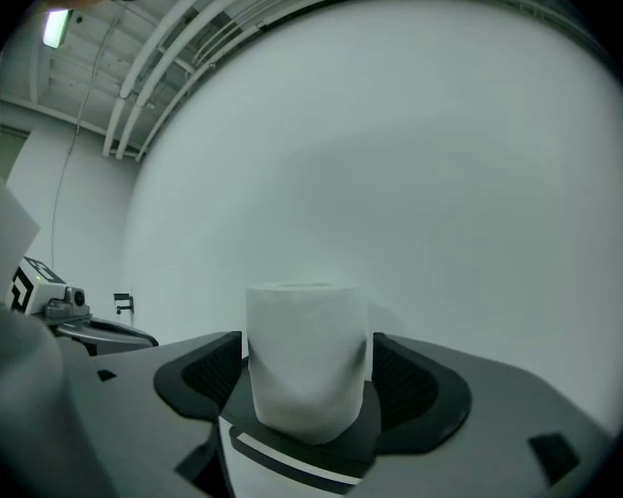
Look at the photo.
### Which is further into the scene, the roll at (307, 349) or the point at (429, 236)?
The point at (429, 236)

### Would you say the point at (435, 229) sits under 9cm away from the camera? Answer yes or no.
No

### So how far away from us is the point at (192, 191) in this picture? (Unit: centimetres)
33.5cm

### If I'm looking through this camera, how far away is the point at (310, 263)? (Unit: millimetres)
182mm

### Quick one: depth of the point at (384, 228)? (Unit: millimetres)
156mm

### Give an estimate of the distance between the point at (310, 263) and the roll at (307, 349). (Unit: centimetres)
11.3cm

